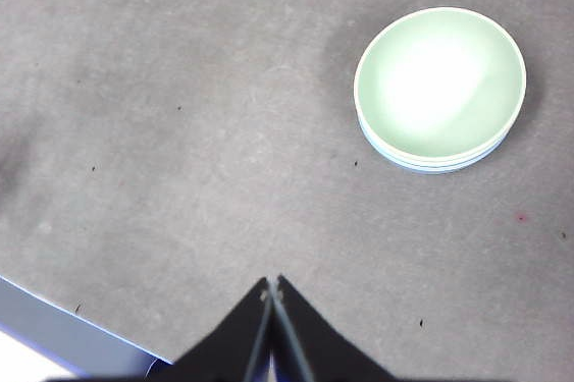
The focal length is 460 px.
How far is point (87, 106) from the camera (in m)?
0.559
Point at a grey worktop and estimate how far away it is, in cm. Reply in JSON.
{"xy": [143, 161], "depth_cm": 52.3}
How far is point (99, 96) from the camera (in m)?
0.559
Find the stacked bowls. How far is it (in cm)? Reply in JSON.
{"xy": [440, 91], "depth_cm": 44.0}
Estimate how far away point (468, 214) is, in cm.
43.4
